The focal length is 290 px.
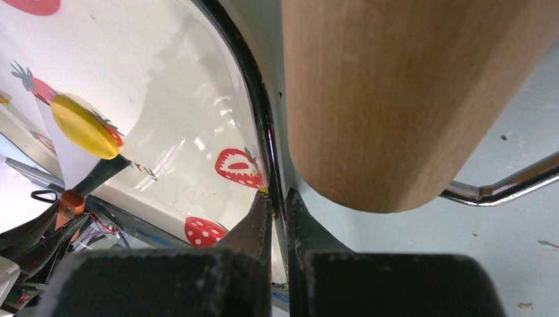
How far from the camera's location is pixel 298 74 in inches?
1.86

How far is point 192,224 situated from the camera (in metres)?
0.280

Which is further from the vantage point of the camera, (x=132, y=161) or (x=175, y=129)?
(x=132, y=161)

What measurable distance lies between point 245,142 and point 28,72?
6.84 inches

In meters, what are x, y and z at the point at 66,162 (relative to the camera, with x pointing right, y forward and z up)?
(-0.203, 0.277, -0.004)

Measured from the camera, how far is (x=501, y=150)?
3.16 inches

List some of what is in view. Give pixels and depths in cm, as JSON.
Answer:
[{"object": "wooden rolling pin", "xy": [399, 99], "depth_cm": 3.9}, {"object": "small flat yellow dumpling wrapper", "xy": [81, 127], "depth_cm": 20.1}, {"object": "tray", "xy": [176, 86], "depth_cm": 13.0}]

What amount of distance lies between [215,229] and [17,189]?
74.4 cm

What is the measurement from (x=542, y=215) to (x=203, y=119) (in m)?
0.134

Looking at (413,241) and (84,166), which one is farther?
(84,166)

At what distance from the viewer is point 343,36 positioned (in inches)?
1.44

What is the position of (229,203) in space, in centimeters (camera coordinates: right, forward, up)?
(-3.4, 19.9, -3.1)

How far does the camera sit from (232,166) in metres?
0.159

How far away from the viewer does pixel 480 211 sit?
0.100 m

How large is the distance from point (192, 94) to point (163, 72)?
1.5cm

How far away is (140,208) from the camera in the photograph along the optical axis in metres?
0.342

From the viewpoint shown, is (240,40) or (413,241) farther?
(413,241)

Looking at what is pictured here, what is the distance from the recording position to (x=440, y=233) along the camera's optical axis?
119 mm
